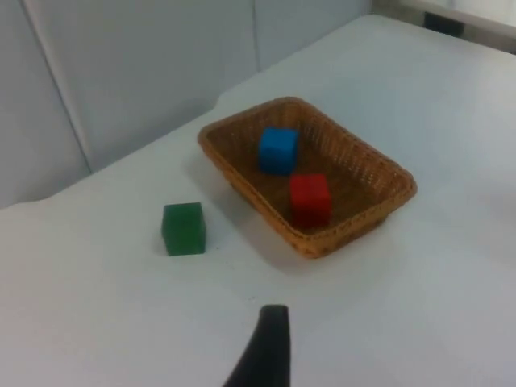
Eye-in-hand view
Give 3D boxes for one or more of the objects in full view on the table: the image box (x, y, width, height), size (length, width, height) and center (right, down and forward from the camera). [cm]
green cube: [161, 202, 45, 54]; [5.2, 4.5, 5.1]; [-9.4, 5.0, 64.8] cm

